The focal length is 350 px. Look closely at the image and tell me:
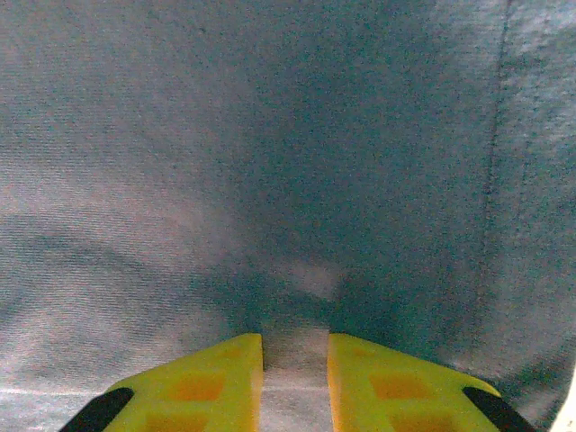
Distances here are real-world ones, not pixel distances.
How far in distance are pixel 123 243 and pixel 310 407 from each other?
0.08 metres

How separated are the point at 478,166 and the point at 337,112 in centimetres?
3.3

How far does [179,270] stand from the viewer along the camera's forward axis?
97 millimetres

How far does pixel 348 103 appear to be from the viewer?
76mm

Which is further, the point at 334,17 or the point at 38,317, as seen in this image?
the point at 38,317

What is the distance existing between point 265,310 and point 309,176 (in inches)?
1.59

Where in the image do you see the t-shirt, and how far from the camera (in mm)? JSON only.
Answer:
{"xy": [295, 369], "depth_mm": 104}

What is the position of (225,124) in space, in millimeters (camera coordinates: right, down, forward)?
(-15, -22, 83)

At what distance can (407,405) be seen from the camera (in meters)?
0.06

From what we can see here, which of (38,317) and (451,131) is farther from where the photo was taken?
(38,317)

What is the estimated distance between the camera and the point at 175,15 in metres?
0.07

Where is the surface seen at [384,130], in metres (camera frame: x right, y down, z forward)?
(0.021, -0.020, 0.077)

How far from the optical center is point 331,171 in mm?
83

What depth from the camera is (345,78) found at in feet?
0.24

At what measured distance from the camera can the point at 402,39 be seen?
0.07 meters

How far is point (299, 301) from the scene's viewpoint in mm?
98

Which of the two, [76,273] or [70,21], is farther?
[76,273]

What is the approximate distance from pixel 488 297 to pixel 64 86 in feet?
0.37
